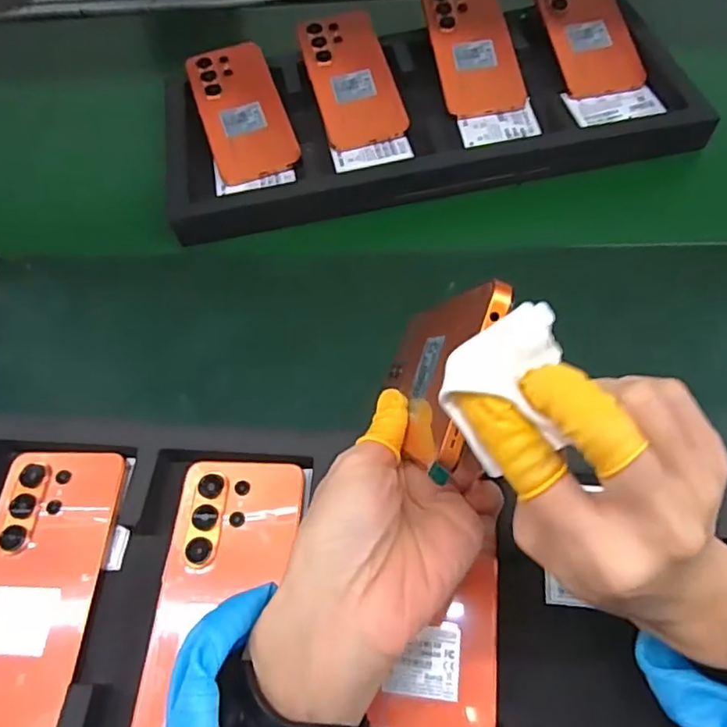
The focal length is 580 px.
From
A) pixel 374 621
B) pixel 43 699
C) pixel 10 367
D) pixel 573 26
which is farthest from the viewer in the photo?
pixel 573 26

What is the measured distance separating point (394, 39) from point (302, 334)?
1.101 feet

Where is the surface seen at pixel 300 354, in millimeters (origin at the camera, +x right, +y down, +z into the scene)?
(-49, -7, 453)

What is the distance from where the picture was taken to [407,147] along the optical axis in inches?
21.22

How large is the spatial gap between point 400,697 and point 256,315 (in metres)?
0.293

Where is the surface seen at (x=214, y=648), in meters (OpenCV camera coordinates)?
(-0.055, 0.106, 0.213)

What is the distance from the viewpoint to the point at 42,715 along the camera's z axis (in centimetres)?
30.7

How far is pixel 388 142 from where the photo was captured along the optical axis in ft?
1.785

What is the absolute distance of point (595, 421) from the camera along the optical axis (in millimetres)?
180

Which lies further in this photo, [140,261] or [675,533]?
[140,261]

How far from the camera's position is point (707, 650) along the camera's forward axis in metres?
0.228

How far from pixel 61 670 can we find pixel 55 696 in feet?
0.043

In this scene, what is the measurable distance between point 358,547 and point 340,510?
0.016 meters

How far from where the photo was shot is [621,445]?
0.177 metres

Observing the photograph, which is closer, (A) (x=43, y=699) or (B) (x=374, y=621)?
(B) (x=374, y=621)

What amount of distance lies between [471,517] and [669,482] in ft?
0.297

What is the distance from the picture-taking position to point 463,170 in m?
0.531

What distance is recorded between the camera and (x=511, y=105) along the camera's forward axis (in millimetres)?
552

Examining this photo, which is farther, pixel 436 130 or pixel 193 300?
pixel 436 130

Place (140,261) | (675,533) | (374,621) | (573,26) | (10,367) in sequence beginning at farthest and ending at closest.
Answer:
1. (573,26)
2. (140,261)
3. (10,367)
4. (374,621)
5. (675,533)

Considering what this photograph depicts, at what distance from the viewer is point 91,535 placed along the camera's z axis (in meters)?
0.361

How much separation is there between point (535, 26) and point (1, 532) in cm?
62.4

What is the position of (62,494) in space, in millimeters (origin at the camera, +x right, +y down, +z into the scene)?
(-193, 85, 376)
